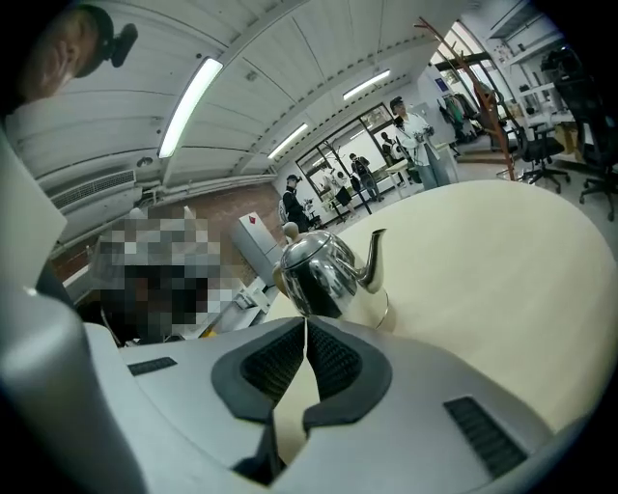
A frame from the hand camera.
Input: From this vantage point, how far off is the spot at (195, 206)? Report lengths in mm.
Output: About 2541 millimetres.
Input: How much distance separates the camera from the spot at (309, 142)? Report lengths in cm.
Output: About 422.6 centimetres.
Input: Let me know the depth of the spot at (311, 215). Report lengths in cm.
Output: About 524.0 centimetres.
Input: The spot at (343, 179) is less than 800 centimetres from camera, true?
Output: Yes.
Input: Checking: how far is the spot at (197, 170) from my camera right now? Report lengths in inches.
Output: About 94.3 inches.
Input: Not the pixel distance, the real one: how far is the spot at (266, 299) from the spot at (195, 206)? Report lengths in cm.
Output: About 236.0 centimetres.
